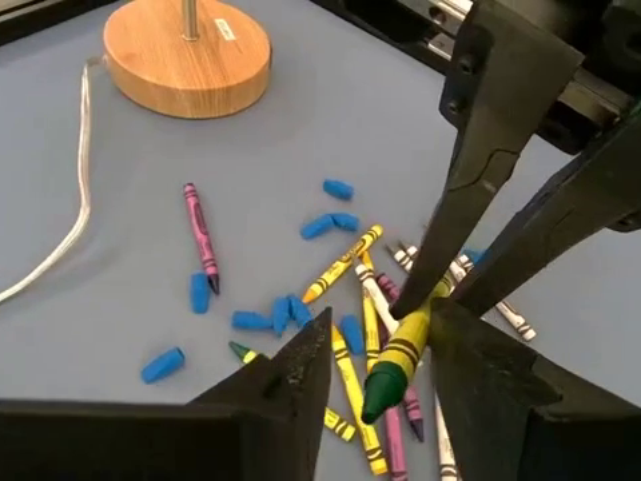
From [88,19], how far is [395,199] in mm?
344

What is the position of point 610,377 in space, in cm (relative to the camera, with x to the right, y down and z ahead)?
(21.0, 9.9, 30.5)

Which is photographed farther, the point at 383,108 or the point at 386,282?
the point at 383,108

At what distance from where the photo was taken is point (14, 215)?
0.289 metres

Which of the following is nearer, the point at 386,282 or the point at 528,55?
the point at 528,55

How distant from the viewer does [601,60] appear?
0.111m

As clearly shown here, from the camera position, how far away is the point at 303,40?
475mm

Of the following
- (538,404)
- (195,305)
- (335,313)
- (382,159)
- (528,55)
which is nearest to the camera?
(538,404)

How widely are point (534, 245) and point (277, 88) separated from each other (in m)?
0.355

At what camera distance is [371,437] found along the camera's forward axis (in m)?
0.244

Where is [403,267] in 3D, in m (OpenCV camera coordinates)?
(0.063, 0.021, 0.325)

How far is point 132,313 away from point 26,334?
57 millimetres

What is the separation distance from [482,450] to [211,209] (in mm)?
279

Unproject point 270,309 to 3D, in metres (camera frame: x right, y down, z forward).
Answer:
(-0.033, 0.045, 0.286)

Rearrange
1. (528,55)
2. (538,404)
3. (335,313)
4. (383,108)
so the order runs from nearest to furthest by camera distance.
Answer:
(538,404) → (528,55) → (335,313) → (383,108)

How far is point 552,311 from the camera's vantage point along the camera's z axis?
0.328 m

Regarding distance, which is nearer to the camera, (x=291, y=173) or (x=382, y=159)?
(x=291, y=173)

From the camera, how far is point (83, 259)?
28.1cm

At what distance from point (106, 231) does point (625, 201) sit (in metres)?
0.292

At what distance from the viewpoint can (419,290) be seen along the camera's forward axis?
0.378 ft

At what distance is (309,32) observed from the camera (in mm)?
486

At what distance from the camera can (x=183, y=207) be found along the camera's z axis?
0.319 meters

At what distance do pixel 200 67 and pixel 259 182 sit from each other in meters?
0.112
